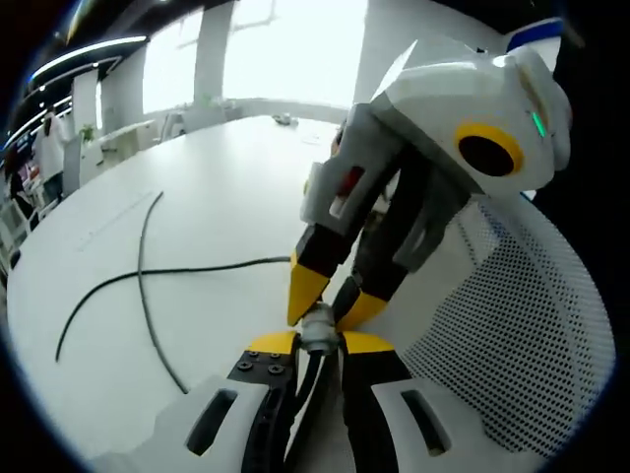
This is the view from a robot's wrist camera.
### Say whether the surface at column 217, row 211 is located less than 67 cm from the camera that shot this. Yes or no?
Yes

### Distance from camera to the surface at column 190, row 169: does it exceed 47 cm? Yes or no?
Yes

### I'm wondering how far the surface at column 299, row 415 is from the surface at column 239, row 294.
18.0 cm

